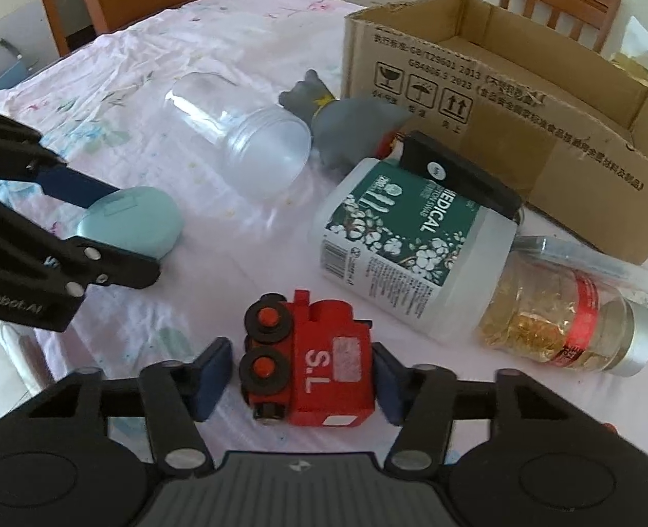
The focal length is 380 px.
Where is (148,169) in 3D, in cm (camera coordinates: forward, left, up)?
(22.6, 11.4, 6.1)

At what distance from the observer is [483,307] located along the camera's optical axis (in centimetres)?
13.8

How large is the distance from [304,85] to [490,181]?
0.412 ft

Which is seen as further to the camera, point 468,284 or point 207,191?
point 207,191

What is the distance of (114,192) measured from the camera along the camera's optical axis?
186mm

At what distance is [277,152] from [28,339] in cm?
16.8

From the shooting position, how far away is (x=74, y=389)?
7.2 cm

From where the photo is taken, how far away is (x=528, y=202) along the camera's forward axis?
0.750 ft

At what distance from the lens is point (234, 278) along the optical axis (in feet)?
0.604

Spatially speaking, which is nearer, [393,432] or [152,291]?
[393,432]

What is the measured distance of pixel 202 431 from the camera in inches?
5.53

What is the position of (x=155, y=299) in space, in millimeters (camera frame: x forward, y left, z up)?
(173, 81, -18)

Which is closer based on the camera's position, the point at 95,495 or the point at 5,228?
the point at 95,495

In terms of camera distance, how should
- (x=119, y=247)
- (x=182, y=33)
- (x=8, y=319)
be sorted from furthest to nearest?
(x=182, y=33) > (x=119, y=247) > (x=8, y=319)

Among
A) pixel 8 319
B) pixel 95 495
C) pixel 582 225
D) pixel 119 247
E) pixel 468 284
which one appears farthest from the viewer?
pixel 582 225

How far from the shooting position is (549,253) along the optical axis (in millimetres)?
153

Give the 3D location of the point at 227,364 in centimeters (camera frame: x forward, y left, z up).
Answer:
(12.5, 3.2, -3.5)

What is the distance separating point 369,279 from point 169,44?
1.148 feet

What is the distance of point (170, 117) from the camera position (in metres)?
0.259

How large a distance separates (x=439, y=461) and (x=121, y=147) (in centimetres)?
27.0

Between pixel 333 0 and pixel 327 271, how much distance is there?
1.471 ft

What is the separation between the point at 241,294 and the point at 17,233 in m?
0.106

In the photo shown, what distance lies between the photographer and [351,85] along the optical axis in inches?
9.82
